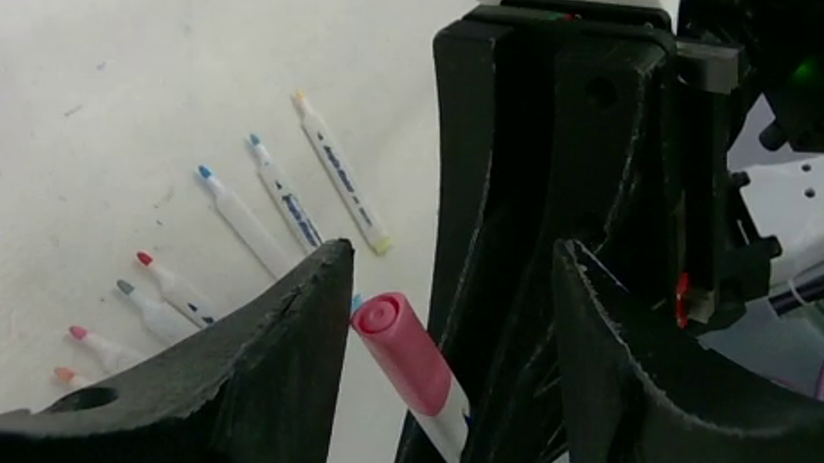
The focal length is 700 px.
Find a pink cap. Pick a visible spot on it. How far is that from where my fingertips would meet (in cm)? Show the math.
Where the fingertips would meet: pixel (462, 250), depth: about 14.8 cm
Pink cap: pixel (385, 322), depth: about 13.8 cm
Forward = object depth - fingertip depth = 13.8 - 14.8 = -1.0 cm
Right of the fingertips: about -1.5 cm
Down from the fingertips: about 1.3 cm
Distance = sqrt(forward^2 + right^2 + down^2) = sqrt((-1.0)^2 + (-1.5)^2 + 1.3^2) = 2.2 cm
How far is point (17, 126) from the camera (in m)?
0.305
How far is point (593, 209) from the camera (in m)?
0.161
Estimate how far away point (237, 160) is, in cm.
38.0
